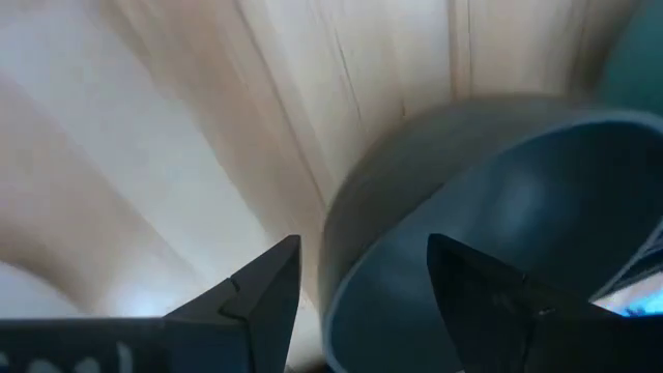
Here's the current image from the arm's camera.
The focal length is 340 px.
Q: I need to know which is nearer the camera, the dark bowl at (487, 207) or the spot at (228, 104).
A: the spot at (228, 104)
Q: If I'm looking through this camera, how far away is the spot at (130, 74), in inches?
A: 4.6 in
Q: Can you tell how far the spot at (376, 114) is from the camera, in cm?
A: 15.6 cm
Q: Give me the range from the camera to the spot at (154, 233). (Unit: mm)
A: 159 mm
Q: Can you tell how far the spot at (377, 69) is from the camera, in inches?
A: 5.6 in
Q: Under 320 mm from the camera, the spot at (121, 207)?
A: yes
